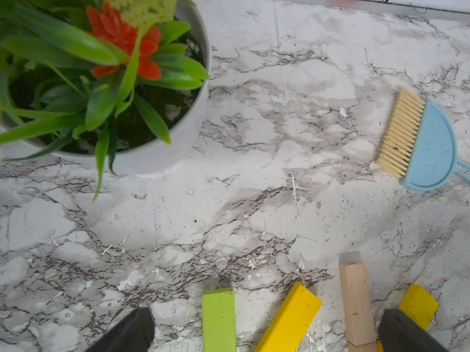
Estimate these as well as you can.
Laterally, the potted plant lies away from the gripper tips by 7 centimeters to the left.
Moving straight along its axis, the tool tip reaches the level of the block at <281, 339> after 8 centimeters.
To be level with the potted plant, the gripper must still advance 3 centimeters.
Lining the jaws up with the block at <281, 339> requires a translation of 2 centimeters to the right and 14 centimeters down.
